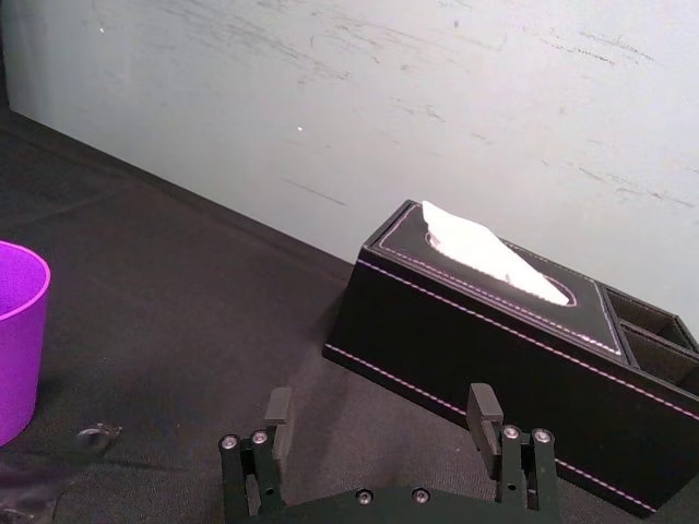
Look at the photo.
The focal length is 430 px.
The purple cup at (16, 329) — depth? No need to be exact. I'd estimate 16 cm.
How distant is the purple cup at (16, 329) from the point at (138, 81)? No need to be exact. 73 cm
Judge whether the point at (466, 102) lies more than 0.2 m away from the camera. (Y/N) Y
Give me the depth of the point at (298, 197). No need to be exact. It's about 73 cm away.
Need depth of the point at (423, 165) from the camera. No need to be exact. Estimated at 64 cm.
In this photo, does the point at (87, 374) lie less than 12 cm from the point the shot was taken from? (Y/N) N
